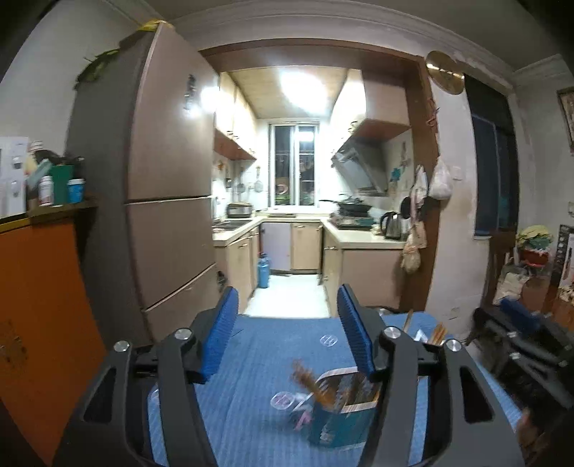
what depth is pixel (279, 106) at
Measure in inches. 104.8 in.
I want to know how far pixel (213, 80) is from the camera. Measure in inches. 34.9 in.
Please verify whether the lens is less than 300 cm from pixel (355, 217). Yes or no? Yes.
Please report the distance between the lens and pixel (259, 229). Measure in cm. 295.5 cm.
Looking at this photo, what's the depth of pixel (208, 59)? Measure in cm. 107.2 cm.
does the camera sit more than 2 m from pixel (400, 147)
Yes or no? No.
